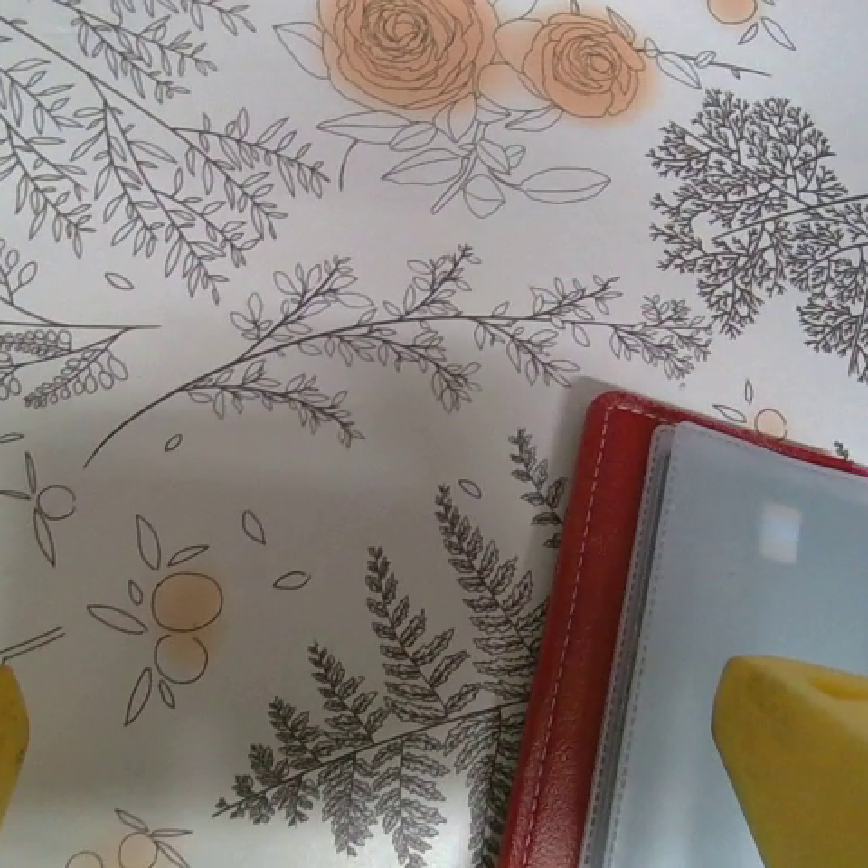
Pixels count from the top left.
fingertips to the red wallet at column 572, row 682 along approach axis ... 3.1 cm
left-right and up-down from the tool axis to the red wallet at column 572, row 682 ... right: 3.9 cm; down: 2.9 cm
